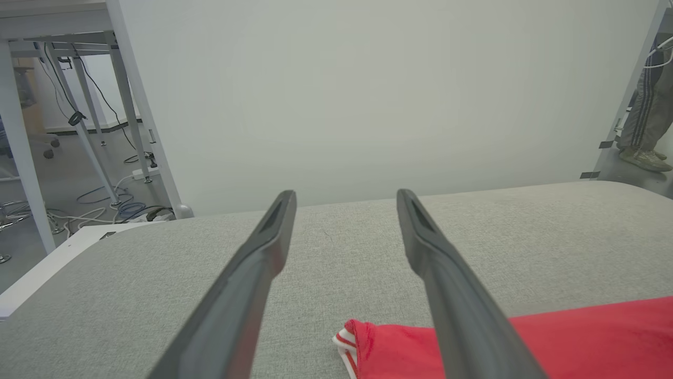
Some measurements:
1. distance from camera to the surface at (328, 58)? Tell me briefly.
Roughly 55.9 centimeters.
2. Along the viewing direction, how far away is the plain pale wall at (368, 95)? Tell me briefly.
59.8 centimeters, roughly.
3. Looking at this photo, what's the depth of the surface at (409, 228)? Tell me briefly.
Looks like 9.1 centimeters.
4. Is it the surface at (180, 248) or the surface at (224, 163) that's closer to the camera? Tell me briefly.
That would be the surface at (180, 248).
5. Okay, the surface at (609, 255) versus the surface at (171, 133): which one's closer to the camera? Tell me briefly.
Pretty sure it's the surface at (609, 255).
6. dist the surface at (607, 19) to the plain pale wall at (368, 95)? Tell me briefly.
They're about 56.6 centimeters apart.
